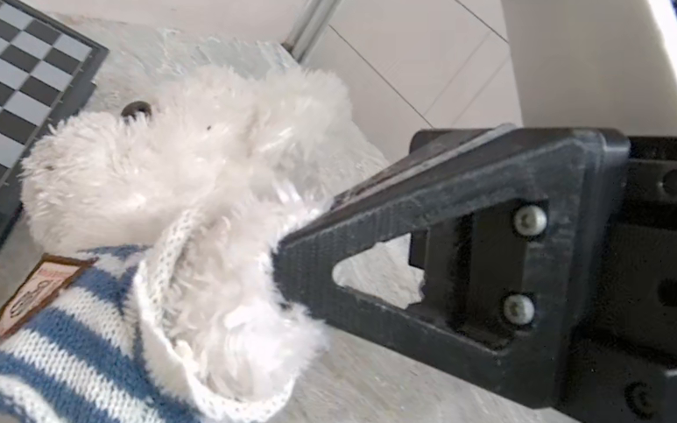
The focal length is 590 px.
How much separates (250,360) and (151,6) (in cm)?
66.0

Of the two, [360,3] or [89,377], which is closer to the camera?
[89,377]

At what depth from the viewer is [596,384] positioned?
16.5cm

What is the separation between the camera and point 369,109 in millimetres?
895

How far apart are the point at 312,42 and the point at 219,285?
0.83m

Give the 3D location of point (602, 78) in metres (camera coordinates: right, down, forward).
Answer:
(0.065, -0.032, 0.183)

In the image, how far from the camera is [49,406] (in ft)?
0.39

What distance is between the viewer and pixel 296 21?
912 millimetres

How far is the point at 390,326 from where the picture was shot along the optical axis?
158 millimetres

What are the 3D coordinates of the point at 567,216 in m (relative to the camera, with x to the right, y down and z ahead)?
(0.052, 0.002, 0.163)

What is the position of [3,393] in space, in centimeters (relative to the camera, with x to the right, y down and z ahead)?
(-7.6, 3.9, 11.7)

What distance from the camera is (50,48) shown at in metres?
0.46

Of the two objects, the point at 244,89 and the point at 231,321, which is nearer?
the point at 231,321

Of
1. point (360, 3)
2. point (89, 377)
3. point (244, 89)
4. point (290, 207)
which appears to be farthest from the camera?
point (360, 3)

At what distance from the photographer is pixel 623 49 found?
17.6 cm

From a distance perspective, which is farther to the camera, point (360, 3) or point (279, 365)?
point (360, 3)

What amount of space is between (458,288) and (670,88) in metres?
0.07

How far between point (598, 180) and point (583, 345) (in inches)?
1.52

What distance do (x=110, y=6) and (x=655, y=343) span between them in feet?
2.15

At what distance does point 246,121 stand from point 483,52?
0.68m

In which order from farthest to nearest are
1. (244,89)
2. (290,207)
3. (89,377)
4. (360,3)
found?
(360,3) → (244,89) → (290,207) → (89,377)

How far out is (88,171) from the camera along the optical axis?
0.504ft

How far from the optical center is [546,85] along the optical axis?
19.7 centimetres
